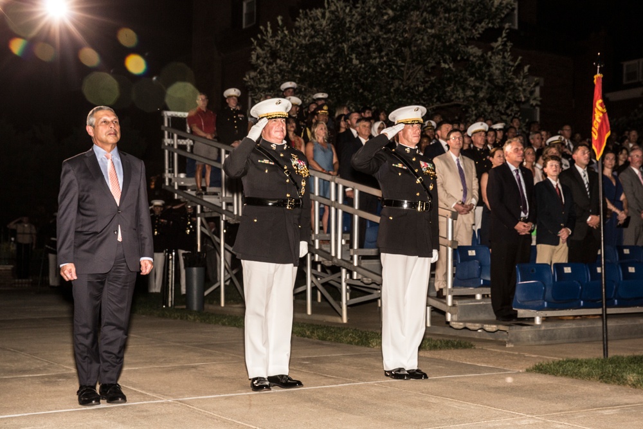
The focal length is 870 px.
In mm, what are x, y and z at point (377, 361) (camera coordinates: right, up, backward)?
(567, -1500, -8875)

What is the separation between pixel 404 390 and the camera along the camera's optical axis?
7324 millimetres

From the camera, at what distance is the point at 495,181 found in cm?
1118

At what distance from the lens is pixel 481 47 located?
25.9 m

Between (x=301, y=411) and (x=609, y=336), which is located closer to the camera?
(x=301, y=411)

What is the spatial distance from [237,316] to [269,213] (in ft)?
21.2

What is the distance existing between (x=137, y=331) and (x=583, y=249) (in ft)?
20.9

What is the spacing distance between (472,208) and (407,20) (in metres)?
8.20

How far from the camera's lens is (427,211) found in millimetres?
8172

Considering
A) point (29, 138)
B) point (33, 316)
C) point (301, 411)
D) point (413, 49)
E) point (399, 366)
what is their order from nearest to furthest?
1. point (301, 411)
2. point (399, 366)
3. point (33, 316)
4. point (413, 49)
5. point (29, 138)

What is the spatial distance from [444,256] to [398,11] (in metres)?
8.95

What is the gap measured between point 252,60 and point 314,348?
12.6 m

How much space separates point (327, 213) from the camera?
14.0 meters

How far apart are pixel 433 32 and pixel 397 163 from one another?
1187 centimetres

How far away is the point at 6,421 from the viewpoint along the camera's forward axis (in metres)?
5.93

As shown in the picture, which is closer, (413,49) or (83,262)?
(83,262)

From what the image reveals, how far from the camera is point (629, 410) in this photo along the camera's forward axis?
6.58 meters

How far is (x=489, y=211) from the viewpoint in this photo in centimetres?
1381

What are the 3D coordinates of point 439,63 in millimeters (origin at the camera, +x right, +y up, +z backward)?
(2904, 3719, -21438)

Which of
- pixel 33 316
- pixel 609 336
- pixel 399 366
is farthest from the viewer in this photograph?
pixel 33 316

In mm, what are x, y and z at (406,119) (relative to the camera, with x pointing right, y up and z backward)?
(788, 881, -8117)

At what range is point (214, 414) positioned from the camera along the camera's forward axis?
6246 millimetres

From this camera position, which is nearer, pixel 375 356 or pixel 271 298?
pixel 271 298
